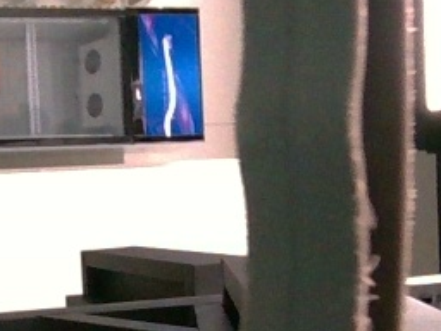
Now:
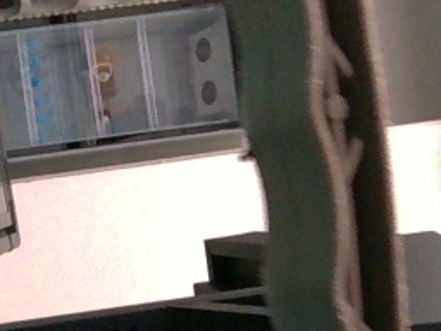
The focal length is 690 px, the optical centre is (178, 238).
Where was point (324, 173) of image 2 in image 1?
moved
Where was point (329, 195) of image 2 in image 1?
moved
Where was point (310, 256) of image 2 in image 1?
moved
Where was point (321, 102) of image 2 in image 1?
moved
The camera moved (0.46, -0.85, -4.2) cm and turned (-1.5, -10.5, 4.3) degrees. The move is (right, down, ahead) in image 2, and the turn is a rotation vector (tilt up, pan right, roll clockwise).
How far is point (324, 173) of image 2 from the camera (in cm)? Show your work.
Same point in image 1: it moved, so can't triangulate
Depth ≈ 7.7 cm
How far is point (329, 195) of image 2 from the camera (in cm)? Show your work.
Same point in image 1: it moved, so can't triangulate
Depth ≈ 7.7 cm
